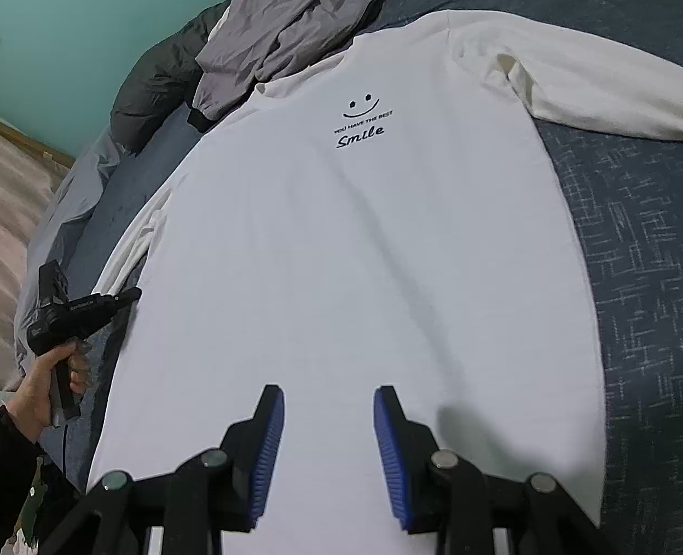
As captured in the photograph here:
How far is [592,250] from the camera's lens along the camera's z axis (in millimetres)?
146

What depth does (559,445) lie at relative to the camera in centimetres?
11.4

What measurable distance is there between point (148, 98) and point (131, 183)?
0.309 metres

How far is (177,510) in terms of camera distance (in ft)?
0.172

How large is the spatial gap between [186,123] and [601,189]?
863 millimetres

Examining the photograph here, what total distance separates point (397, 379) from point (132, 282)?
47.7 cm

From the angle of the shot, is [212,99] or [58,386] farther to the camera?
[212,99]

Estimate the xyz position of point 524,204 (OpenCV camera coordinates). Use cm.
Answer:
(11.1, -4.6, 18.1)

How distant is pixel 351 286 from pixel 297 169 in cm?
16.2

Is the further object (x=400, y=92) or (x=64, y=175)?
(x=64, y=175)

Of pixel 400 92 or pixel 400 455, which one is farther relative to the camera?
pixel 400 92

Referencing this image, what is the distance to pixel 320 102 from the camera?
1.228 feet

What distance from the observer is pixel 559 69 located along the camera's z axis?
0.200 meters

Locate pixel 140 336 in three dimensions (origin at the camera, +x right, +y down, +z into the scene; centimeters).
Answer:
(-26.0, 7.2, 37.8)

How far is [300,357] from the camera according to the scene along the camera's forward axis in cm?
22.2

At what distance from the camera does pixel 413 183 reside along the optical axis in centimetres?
24.1

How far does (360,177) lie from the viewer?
274 mm

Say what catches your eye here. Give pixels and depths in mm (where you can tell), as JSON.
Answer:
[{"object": "white long-sleeve shirt", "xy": [357, 274], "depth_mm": 230}, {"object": "bed", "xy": [669, 285]}]
